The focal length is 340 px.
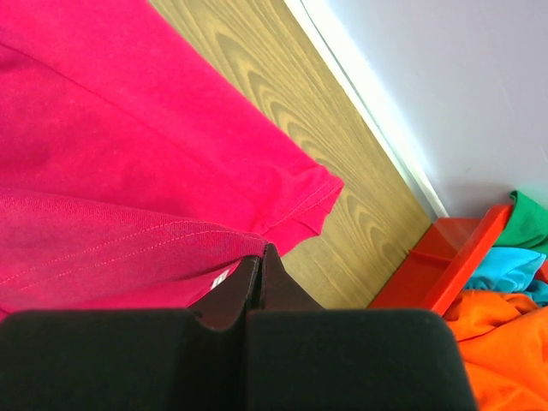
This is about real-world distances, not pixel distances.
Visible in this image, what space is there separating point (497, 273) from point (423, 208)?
93 mm

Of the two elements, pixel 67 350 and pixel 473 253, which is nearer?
pixel 67 350

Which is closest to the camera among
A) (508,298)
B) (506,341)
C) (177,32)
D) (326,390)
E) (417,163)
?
(326,390)

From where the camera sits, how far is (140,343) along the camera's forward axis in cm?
3.2

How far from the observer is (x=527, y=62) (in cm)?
21.0

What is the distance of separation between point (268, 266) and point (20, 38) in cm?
21.0

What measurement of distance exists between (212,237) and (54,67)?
152 mm

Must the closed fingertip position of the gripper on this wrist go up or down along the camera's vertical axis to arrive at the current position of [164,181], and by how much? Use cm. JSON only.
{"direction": "up", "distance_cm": 3.8}

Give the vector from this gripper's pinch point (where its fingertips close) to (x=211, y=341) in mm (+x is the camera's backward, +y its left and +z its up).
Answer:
(105, 2, 2)

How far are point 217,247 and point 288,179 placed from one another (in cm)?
11.0

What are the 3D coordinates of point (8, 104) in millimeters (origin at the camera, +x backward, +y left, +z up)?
(-199, 160, 62)

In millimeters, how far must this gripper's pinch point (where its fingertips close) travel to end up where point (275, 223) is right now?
119

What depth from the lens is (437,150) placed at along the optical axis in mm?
319

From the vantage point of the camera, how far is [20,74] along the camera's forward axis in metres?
0.202

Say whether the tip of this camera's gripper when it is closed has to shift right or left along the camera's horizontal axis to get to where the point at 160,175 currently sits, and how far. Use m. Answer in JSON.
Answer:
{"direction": "left", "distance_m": 0.076}

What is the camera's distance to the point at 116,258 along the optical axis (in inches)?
7.40

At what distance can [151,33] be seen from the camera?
227 millimetres

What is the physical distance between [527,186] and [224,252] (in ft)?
0.867

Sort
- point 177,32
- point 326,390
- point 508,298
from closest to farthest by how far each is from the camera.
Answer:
point 326,390, point 177,32, point 508,298

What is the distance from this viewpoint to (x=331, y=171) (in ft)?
0.985

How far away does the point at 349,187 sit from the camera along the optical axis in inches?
12.18

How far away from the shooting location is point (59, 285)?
197 millimetres

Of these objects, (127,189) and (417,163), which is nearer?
(127,189)

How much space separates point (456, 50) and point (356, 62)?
0.087 metres

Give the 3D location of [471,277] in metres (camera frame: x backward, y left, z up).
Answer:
(-0.291, -0.170, -0.062)

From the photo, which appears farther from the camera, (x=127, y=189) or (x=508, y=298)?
(x=508, y=298)

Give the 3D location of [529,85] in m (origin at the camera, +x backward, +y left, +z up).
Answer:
(-0.219, -0.167, 0.080)
